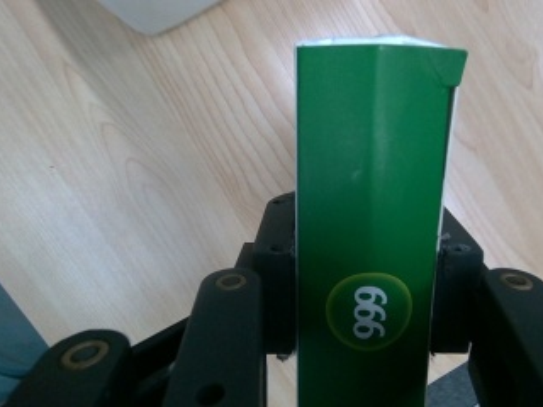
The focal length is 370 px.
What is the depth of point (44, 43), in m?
0.25
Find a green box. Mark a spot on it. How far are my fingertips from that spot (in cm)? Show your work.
Where the fingertips would meet: at (350, 231), depth ≈ 11.2 cm
Green box: at (375, 82), depth ≈ 6.5 cm
Forward = object depth − fingertip depth = 6.5 − 11.2 = -4.7 cm
Right of the fingertips ≈ 0.1 cm
Down from the fingertips ≈ -3.0 cm
Straight-line distance = √(forward² + right² + down²) = √((-4.7)² + 0.1² + (-3.0)²) = 5.6 cm
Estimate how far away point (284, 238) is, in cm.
8.5
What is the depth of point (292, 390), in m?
0.29
